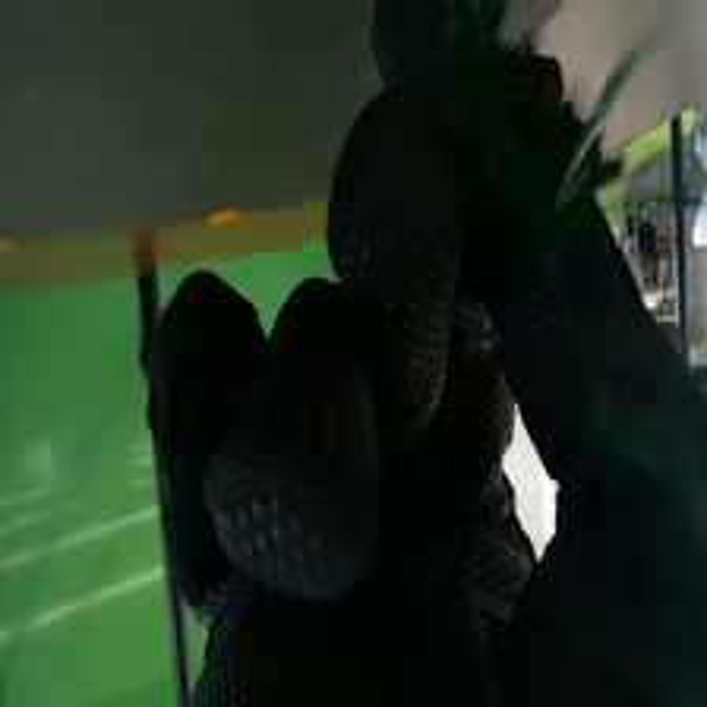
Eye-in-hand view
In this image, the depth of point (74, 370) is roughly 34 inches.
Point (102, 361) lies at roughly 35 inches from the camera.
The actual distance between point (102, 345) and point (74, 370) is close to 3 inches.
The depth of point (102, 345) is 35 inches.
